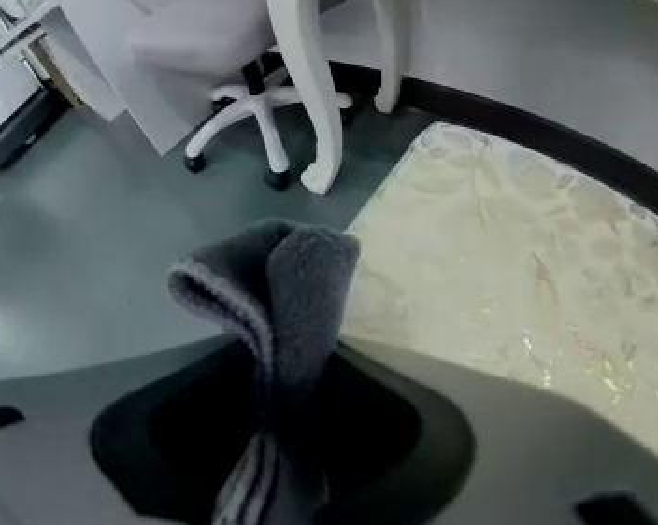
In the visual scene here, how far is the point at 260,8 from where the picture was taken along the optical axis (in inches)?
13.78

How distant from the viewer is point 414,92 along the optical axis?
73.6cm

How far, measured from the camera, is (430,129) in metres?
0.198

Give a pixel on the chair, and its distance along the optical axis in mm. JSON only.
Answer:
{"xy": [234, 36], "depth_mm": 342}

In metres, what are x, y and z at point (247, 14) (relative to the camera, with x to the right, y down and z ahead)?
(-0.130, -0.423, 0.347)

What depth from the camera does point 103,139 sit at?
3.174 ft

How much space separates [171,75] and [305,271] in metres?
0.961

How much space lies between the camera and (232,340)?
0.296ft

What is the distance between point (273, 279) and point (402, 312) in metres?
0.073

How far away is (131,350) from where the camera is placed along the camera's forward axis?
1.991 ft

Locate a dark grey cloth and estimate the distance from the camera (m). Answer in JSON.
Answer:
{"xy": [275, 279], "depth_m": 0.089}

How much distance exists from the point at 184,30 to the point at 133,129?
2.768 feet

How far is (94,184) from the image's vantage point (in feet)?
2.816

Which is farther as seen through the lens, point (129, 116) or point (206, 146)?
point (129, 116)

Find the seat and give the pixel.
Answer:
[563,286]

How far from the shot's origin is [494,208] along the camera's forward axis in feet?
0.496

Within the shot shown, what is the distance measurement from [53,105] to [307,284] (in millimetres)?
2281

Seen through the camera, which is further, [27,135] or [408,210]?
[27,135]

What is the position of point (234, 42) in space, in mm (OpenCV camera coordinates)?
(-147, -354, 346)

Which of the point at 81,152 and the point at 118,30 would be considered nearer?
the point at 118,30
